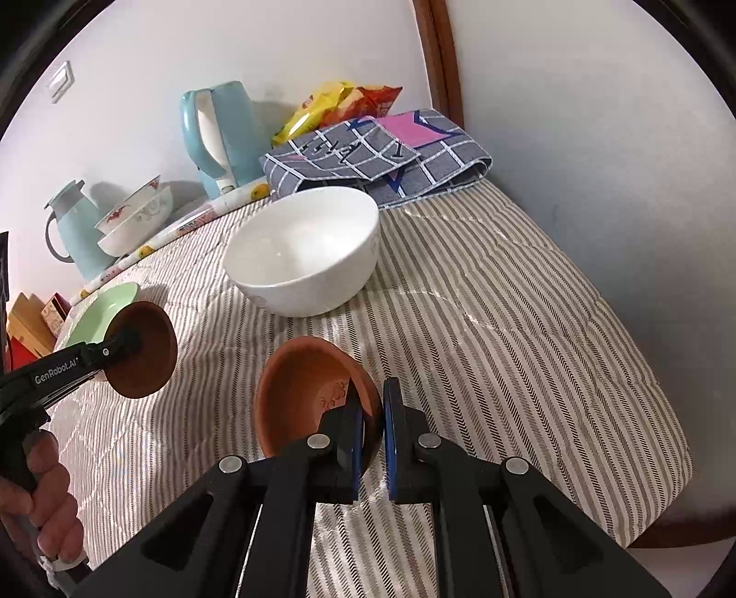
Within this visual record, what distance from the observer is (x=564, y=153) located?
0.272m

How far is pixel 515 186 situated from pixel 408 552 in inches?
20.67

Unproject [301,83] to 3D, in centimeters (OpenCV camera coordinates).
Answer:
(-14.4, -45.4, 41.0)

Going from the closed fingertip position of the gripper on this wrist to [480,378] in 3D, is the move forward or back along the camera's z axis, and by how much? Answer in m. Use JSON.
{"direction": "forward", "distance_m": 0.033}

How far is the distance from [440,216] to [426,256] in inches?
2.65

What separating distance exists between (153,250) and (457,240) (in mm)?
480

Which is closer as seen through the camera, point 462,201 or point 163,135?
point 462,201

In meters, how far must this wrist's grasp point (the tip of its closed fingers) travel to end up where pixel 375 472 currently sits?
0.052

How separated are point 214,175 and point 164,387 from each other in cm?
32.3

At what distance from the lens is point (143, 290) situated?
313mm

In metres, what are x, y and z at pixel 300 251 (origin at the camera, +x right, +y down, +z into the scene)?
(-0.064, -0.054, 0.237)

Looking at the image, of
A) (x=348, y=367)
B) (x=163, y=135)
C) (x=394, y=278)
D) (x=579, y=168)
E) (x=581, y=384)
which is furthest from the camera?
(x=163, y=135)

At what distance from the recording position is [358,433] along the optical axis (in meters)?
0.083

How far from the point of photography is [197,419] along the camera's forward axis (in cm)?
17.4

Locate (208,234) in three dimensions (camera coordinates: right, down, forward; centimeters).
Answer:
(-24.5, -11.7, 35.9)

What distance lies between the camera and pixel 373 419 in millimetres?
98

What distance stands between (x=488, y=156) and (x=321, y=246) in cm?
21.5

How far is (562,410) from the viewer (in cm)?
13.7

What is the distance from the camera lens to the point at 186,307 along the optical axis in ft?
0.855

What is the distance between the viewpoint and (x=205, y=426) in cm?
17.0

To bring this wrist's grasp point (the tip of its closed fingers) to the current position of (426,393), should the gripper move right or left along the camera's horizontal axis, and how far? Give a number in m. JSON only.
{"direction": "right", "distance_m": 0.030}

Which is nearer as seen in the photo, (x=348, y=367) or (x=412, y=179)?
(x=348, y=367)

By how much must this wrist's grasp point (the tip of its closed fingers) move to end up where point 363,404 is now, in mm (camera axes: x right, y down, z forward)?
(-5, -3, -30)

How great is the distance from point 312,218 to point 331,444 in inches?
8.13

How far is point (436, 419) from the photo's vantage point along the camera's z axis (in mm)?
152

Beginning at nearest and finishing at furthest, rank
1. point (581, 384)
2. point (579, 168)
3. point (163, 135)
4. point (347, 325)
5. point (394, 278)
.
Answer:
point (581, 384) < point (347, 325) < point (394, 278) < point (579, 168) < point (163, 135)

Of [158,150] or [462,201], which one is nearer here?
[462,201]
